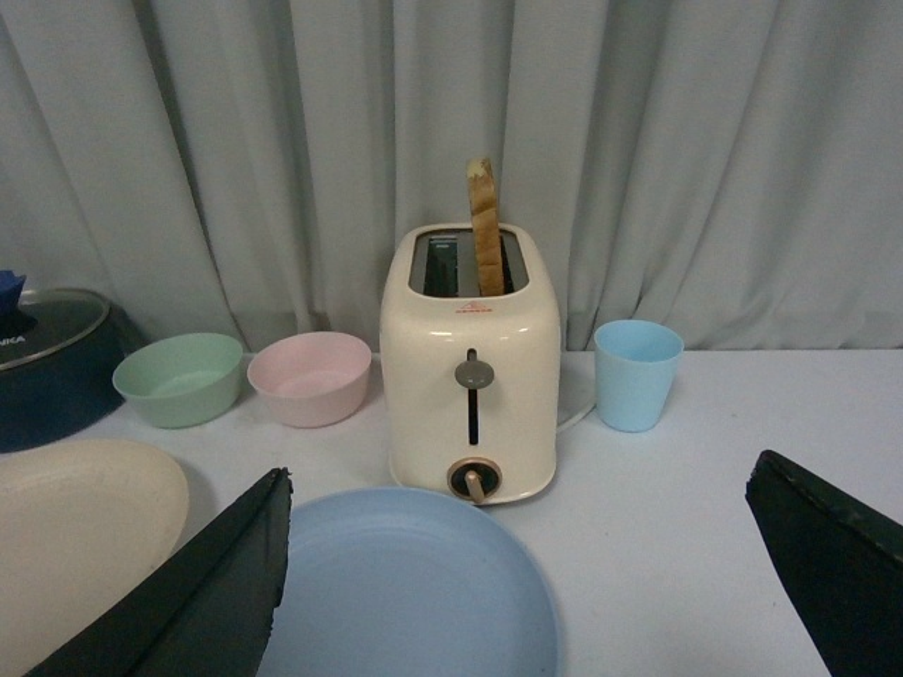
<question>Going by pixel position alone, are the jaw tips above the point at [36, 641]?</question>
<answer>yes</answer>
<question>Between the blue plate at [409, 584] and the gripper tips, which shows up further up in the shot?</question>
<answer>the gripper tips</answer>
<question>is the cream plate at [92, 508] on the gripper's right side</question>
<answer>no</answer>
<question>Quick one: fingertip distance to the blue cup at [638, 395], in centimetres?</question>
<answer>40.7 centimetres</answer>
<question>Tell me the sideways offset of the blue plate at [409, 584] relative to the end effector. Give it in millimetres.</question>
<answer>left by 37 millimetres</answer>
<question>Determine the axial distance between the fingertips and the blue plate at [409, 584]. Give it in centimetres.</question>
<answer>16.5 centimetres</answer>
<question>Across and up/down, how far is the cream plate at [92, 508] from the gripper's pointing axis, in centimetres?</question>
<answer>left by 28.7 centimetres / down by 25.5 centimetres</answer>
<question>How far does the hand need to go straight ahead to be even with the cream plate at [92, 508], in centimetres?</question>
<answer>23.3 centimetres</answer>
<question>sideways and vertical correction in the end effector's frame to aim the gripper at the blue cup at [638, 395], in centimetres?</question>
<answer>right by 15.0 centimetres / down by 20.7 centimetres</answer>
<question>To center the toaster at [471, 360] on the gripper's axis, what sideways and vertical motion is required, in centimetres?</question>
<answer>right by 0.3 centimetres / down by 11.3 centimetres</answer>
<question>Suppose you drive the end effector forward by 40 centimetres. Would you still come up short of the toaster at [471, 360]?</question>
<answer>no</answer>
